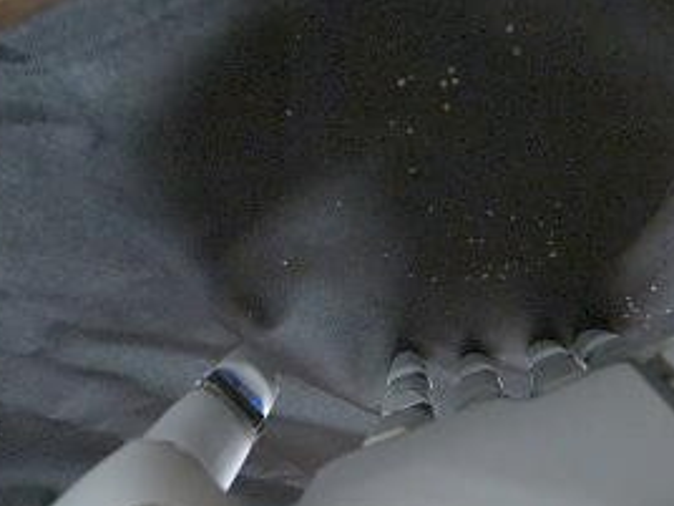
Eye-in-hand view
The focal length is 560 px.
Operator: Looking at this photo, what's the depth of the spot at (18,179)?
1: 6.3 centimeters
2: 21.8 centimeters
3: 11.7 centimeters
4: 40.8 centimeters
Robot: 3
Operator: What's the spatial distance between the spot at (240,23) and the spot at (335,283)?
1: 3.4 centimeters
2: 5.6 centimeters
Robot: 2
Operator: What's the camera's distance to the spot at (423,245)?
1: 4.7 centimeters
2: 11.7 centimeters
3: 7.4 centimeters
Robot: 2
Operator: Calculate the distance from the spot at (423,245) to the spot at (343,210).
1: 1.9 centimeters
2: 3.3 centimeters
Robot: 1
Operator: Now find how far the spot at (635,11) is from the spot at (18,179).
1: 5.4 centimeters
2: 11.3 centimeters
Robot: 2
